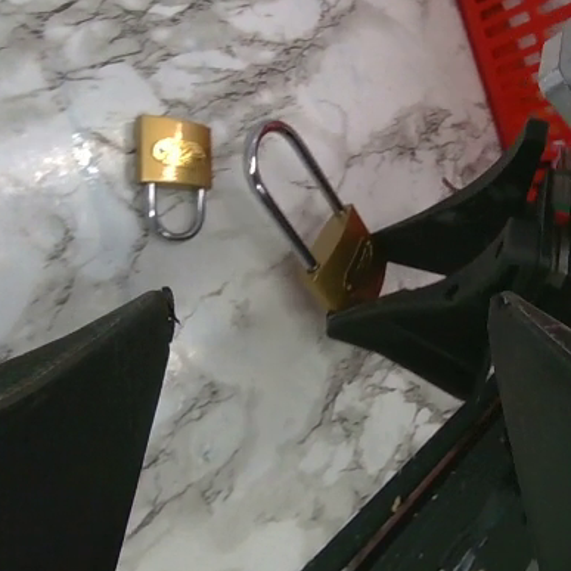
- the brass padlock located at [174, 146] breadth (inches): 1.4
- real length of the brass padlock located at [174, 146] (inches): 2.2
